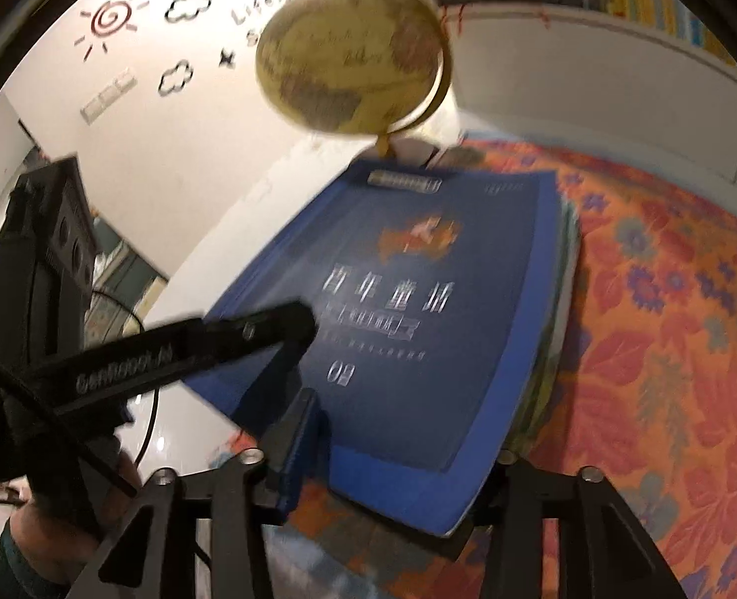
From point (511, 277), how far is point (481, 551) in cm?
14.9

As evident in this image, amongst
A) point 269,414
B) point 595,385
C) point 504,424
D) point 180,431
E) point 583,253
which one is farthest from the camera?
point 180,431

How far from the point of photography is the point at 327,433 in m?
0.110

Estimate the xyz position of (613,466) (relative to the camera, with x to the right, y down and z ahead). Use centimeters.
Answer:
(14.0, 9.2, 11.2)

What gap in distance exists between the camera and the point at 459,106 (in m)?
0.428

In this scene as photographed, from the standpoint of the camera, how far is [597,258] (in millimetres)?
186

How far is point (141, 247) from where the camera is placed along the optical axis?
3.328 ft

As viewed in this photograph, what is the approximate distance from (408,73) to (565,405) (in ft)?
0.905

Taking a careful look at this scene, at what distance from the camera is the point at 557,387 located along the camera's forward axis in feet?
0.501

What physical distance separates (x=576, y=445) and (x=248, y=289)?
0.696 ft

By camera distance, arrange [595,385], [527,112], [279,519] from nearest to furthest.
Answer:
1. [279,519]
2. [595,385]
3. [527,112]

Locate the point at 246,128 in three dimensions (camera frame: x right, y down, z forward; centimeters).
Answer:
(-54.0, -77.1, 113.6)

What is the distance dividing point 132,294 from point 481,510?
56.99 inches

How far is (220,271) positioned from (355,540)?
358mm

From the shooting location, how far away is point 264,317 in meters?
0.122

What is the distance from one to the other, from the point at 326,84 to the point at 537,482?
28.0 cm

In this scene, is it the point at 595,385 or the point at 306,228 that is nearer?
the point at 595,385

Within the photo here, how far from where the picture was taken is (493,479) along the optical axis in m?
0.072

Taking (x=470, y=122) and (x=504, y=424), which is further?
(x=470, y=122)

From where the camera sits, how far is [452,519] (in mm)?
73

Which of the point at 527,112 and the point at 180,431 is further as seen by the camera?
the point at 527,112

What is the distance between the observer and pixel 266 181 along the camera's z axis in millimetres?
499

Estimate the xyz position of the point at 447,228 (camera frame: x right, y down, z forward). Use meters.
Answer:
(0.045, -0.041, 0.169)
